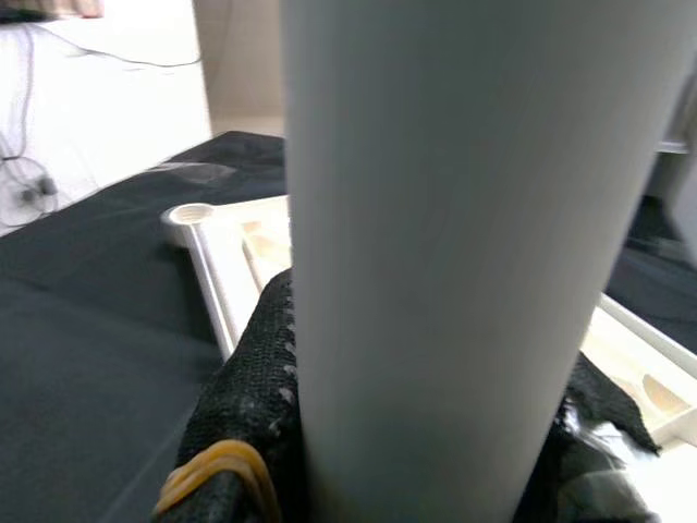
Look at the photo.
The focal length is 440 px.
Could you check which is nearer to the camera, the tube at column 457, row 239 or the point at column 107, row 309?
tube at column 457, row 239

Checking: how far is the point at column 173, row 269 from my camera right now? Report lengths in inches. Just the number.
18.1

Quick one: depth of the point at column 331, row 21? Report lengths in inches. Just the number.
1.8

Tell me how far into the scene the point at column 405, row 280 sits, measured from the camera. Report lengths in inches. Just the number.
2.2

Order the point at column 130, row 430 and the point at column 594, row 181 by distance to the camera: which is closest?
point at column 594, row 181

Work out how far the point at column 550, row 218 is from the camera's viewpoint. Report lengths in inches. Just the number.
2.0

